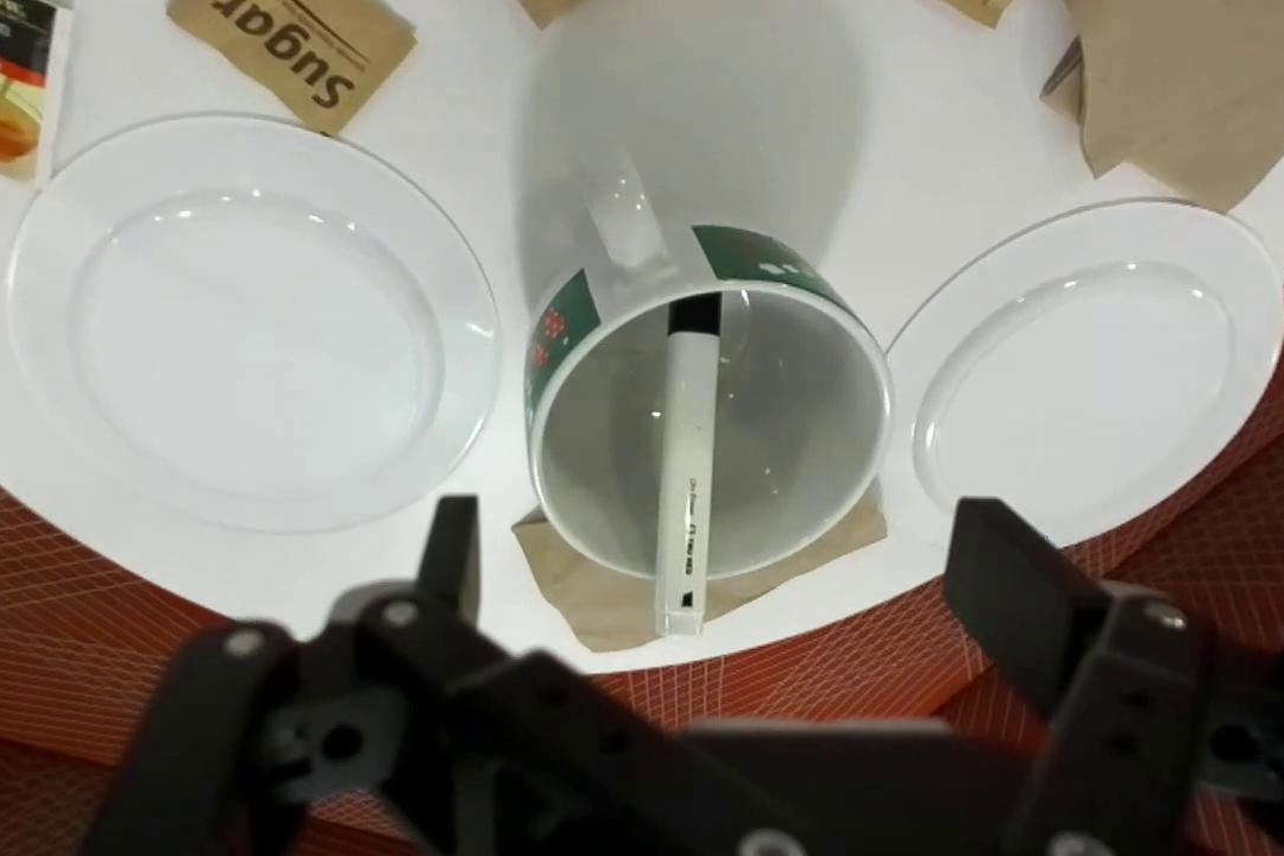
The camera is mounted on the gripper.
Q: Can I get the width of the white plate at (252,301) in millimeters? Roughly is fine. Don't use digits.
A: One hundred eighty-two millimetres.
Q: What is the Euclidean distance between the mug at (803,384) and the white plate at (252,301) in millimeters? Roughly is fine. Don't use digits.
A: Two hundred seven millimetres.
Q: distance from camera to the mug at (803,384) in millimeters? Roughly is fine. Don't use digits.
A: Three hundred eighteen millimetres.
